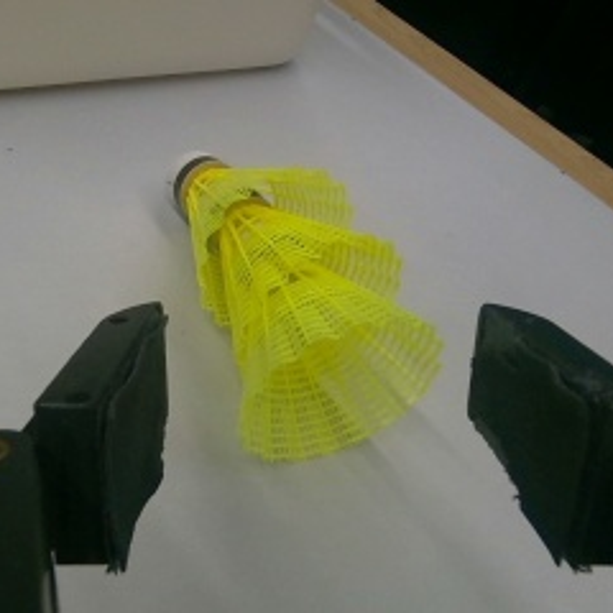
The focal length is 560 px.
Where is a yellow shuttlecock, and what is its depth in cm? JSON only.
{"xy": [335, 351], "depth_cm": 19.4}
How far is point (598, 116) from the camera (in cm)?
145.5
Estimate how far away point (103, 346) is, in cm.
8.3
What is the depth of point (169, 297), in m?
0.211
